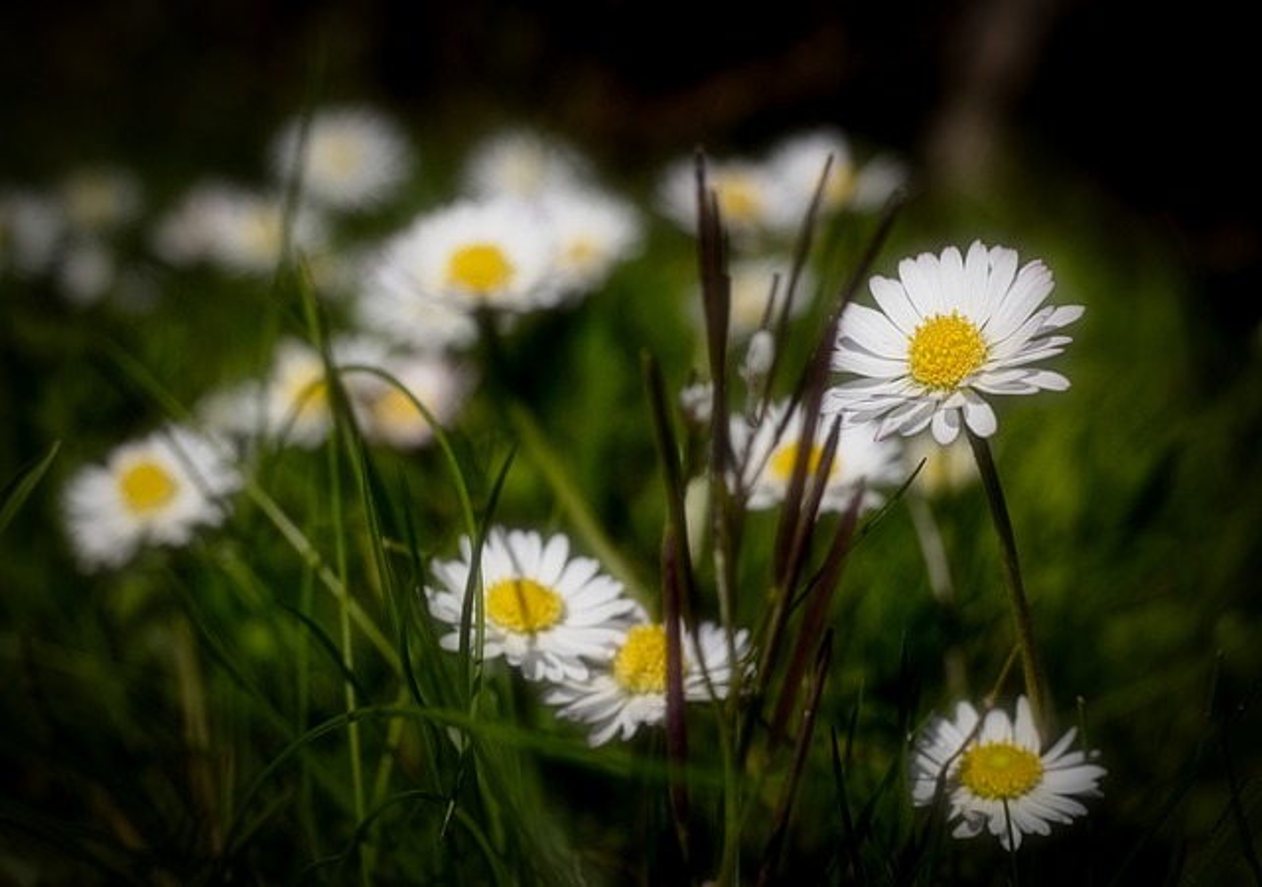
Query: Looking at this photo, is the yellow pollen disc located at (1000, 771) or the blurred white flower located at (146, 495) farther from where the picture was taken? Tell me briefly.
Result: It would be the blurred white flower.
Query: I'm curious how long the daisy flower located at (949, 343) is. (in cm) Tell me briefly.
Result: Looks like 2.6 cm.
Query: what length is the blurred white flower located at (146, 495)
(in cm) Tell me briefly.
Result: About 2.3 cm, I think.
